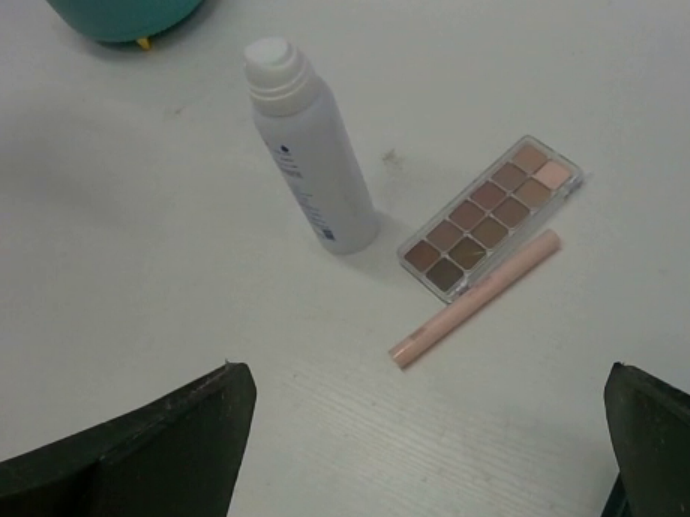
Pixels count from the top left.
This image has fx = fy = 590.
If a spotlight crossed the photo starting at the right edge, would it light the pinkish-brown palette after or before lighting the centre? before
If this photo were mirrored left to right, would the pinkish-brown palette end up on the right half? no
